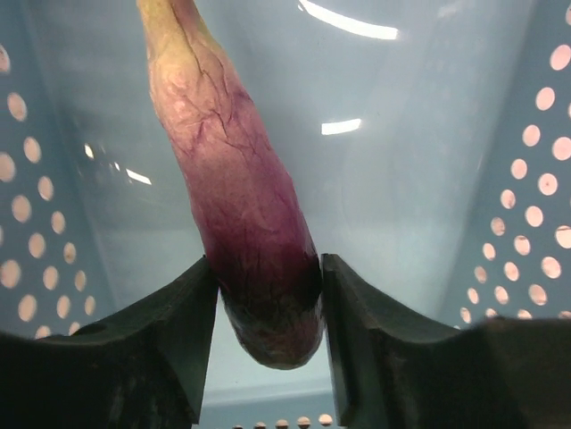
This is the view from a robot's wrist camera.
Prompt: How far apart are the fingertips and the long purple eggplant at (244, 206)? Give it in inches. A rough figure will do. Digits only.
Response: 2

